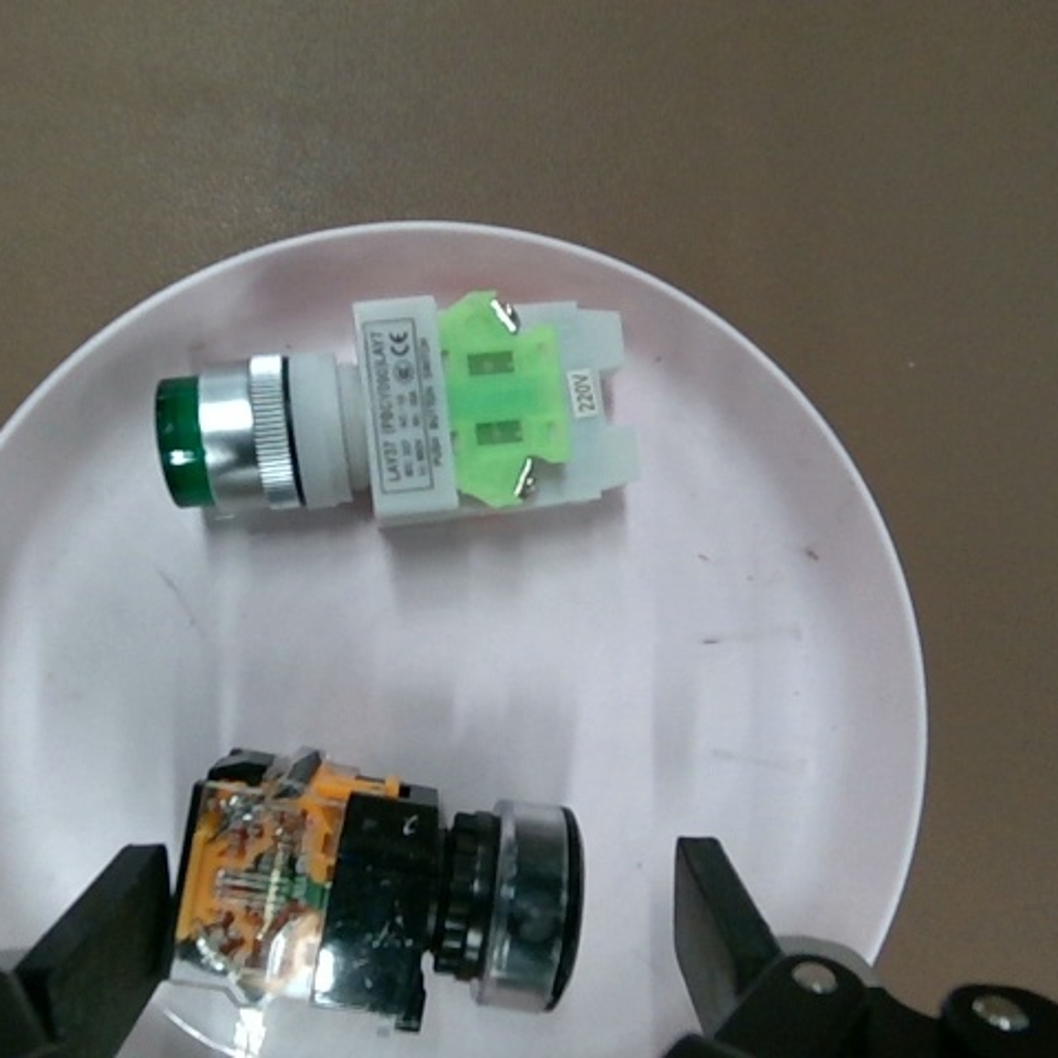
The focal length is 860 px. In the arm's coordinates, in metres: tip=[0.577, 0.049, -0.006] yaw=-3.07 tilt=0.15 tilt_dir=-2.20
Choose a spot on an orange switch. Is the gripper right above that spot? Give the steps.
Orange switch: at (373, 882)
Spot straight below the gripper: (427, 861)
Gap right in the image: about -0.010 m
Gap up in the image: about 0.006 m, ignoring height (the point only appears below the landing spot because of the viewpoint)
Image right, in the arm's axes = (cos(yaw), sin(yaw)) = (cos(-3.07), sin(-3.07)) = (-0.997, -0.072)
Image up, in the arm's axes = (-sin(yaw), cos(yaw)) = (0.072, -0.997)
Move = gap right * image right + gap up * image up = -0.010 * (-0.997, -0.072) + 0.006 * (0.072, -0.997) = (0.010, -0.005) m
Goal = tip + move = (0.577, 0.049) + (0.010, -0.005) = (0.587, 0.044) m
Length of the move = sqrt(0.010^2 + (-0.005)^2) = 0.011 m
Lined up (within 0.02 m)? 0.011 < 0.02, so yes
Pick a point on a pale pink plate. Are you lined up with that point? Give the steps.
Pale pink plate: at (763, 662)
Spot straight below the gripper: (427, 861)
Gap right in the image: about 0.071 m
Gap up in the image: about 0.035 m
Image right, in the arm's axes = (cos(yaw), sin(yaw)) = (cos(-3.07), sin(-3.07)) = (-0.997, -0.072)
Image up, in the arm's axes = (-sin(yaw), cos(yaw)) = (0.072, -0.997)
Move = gap right * image right + gap up * image up = 0.071 * (-0.997, -0.072) + 0.035 * (0.072, -0.997) = (-0.068, -0.040) m
Goal = tip + move = (0.577, 0.049) + (-0.068, -0.040) = (0.509, 0.009) m
Length of the move = sqrt((-0.068)^2 + (-0.040)^2) = 0.079 m
Lined up (within 0.02 m)? 0.079 >= 0.02, so no
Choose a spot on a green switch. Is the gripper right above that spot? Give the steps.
Green switch: at (395, 413)
Spot straight below the gripper: (427, 861)
Gap right in the image: about -0.004 m
Gap up in the image: about 0.083 m
Image right, in the arm's axes = (cos(yaw), sin(yaw)) = (cos(-3.07), sin(-3.07)) = (-0.997, -0.072)
Image up, in the arm's axes = (-sin(yaw), cos(yaw)) = (0.072, -0.997)
Move = gap right * image right + gap up * image up = -0.004 * (-0.997, -0.072) + 0.083 * (0.072, -0.997) = (0.010, -0.082) m
Goal = tip + move = (0.577, 0.049) + (0.010, -0.082) = (0.587, -0.033) m
Length of the move = sqrt(0.010^2 + (-0.082)^2) = 0.083 m
Lined up (within 0.02 m)? 0.083 >= 0.02, so no
